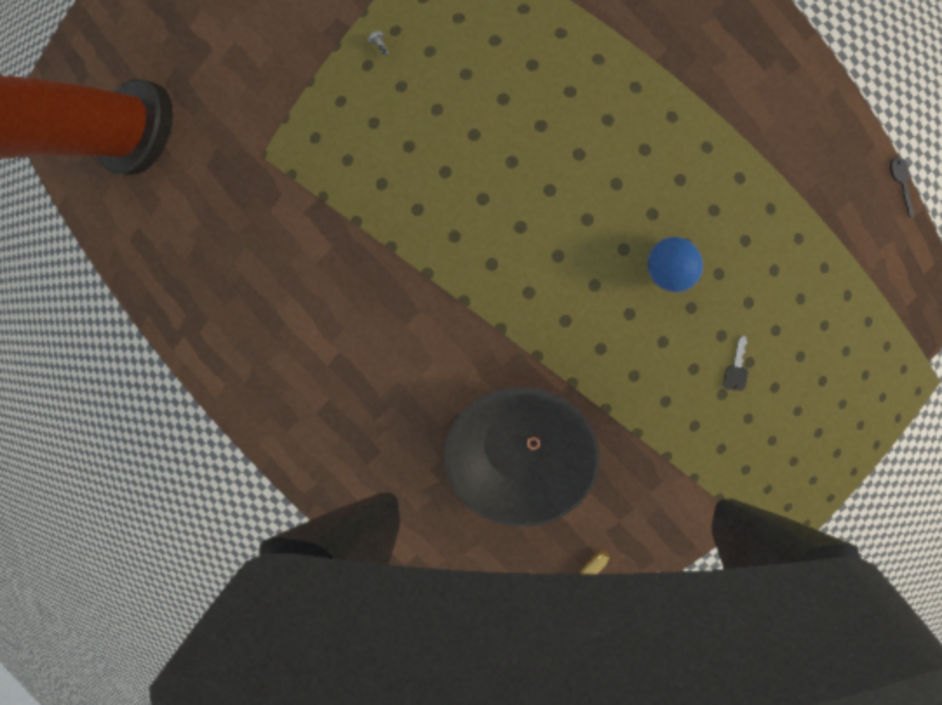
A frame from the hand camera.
[request] From the wrist cam's point of view, where is the bolt relative to the gripper's aim, horizontally and vertically?
[reply] left 0.12 m; up 0.24 m
[request] Relative to the gripper, how far over to the left or right is the plug?
[reply] right 0.05 m
[request] I want to touch the spot at column 446, row 308. How should I move, in my own frame?
[reply] left 0.07 m; up 0.03 m; forward 0.23 m
[request] In order to align with the key at column 901, row 176, should the arm translate left or right?
[reply] right
[request] Give the depth of the bowl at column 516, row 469 relative to the camera.
[reply] around 0.41 m
[request] In which direction and by how much should the end effector translate sideways to align with the key at column 737, row 369?
[reply] right 0.16 m
[request] Relative to the claw's center line in the wrist camera, how far up or down is the plug?
[reply] down 0.19 m
